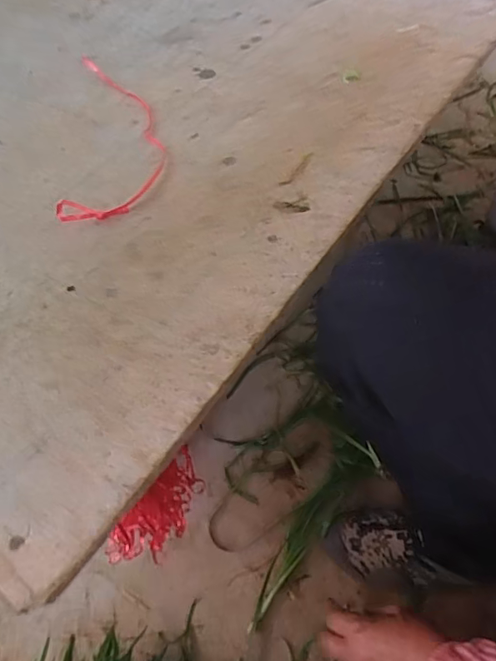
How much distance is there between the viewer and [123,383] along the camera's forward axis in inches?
11.64

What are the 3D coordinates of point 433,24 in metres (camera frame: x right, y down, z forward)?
(0.197, -0.323, 0.514)

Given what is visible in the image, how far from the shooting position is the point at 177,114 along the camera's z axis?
0.455 metres

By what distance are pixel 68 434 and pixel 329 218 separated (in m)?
0.229

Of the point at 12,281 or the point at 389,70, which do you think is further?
the point at 389,70

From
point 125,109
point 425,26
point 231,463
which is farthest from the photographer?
point 231,463

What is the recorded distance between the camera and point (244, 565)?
0.573 meters

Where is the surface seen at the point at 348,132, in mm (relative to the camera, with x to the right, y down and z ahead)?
(87, -169, 419)

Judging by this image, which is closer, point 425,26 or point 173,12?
point 425,26

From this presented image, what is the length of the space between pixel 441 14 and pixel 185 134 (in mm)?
328

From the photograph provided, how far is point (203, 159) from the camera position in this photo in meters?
0.417

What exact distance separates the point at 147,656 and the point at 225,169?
1.662 feet

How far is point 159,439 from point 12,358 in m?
0.117

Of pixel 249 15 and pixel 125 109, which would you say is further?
pixel 249 15

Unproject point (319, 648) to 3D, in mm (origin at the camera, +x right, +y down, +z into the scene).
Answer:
(79, 348, 517)

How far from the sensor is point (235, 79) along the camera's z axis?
481 mm

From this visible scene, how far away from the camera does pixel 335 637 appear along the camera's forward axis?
0.421 m

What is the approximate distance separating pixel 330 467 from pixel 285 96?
434 mm

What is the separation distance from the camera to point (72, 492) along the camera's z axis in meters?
0.257

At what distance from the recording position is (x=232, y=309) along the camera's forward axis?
0.320m

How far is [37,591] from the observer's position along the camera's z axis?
0.755 feet

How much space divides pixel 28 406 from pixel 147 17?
490 mm

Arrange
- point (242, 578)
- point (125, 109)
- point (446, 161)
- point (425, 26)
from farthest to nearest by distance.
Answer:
point (446, 161) → point (242, 578) → point (425, 26) → point (125, 109)
